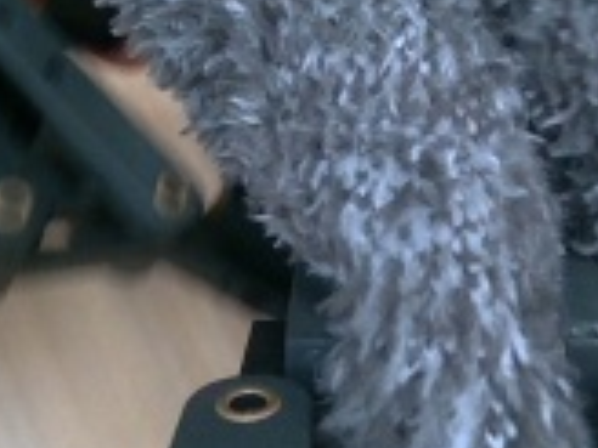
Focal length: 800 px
camera range to the spot at column 23, row 333: 21.1 centimeters
camera range to the spot at column 187, row 253: 11.4 centimeters
camera range to the spot at column 257, row 16: 8.8 centimeters
camera range to the spot at column 417, row 103: 8.3 centimeters
camera range to the spot at column 257, row 205: 8.8 centimeters
camera range to the spot at column 439, row 151: 8.1 centimeters
